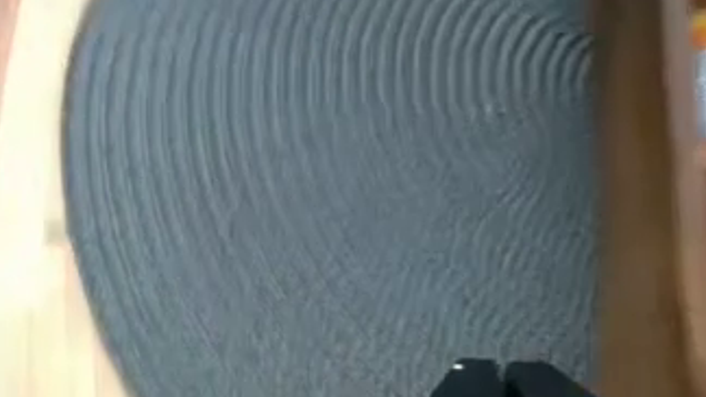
**Is the point at (617, 275) at less than 8 centimetres from the camera? Reply YES or NO.**
NO

**For this image, determine the depth of the point at (323, 171).**
I'd estimate 20.1 centimetres.

**depth check: the point at (593, 14) vs the point at (676, 378), which is farther**
The point at (593, 14), by depth.

